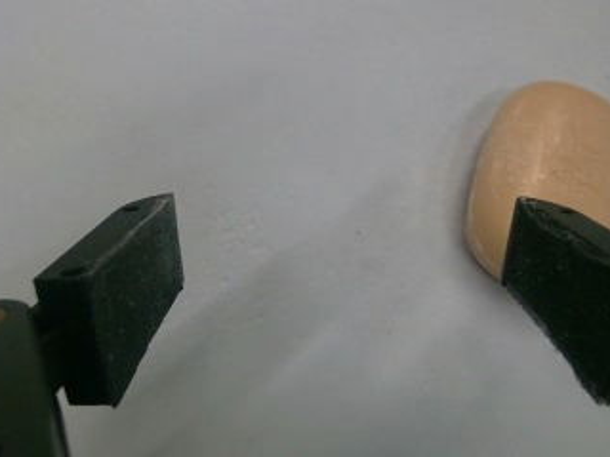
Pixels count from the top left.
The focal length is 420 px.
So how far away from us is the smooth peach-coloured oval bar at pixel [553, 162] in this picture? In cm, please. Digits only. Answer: 14.2
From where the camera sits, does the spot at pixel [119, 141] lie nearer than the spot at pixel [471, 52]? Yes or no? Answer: Yes
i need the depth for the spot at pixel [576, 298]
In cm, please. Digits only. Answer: 7.6
